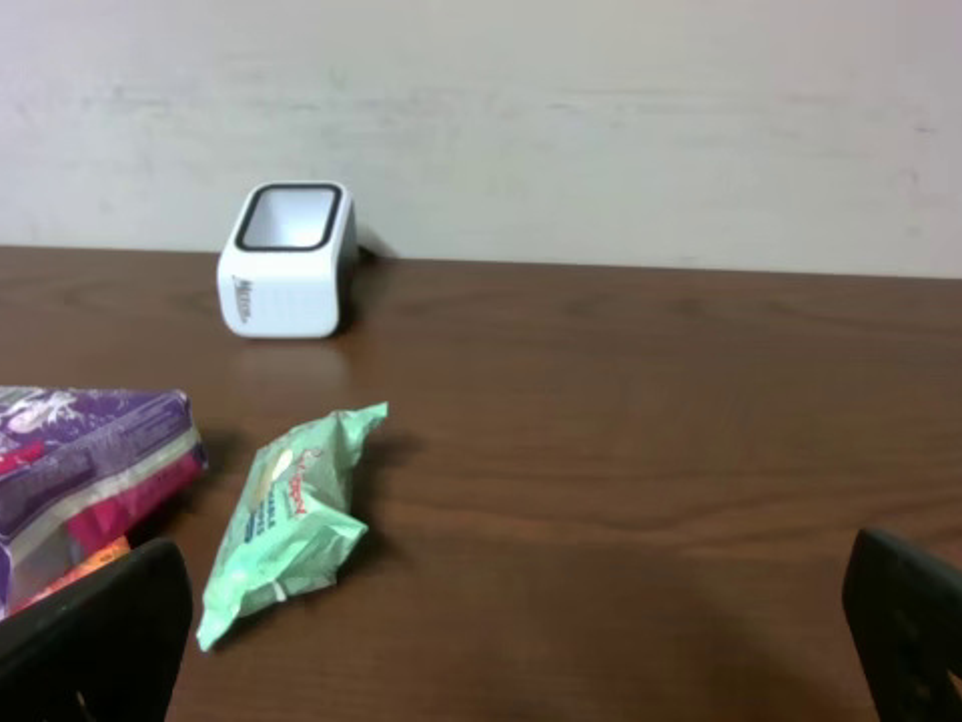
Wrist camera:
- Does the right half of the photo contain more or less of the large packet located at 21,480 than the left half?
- less
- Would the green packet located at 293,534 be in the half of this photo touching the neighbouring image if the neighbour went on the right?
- no
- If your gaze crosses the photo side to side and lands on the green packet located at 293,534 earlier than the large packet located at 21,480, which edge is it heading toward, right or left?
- left
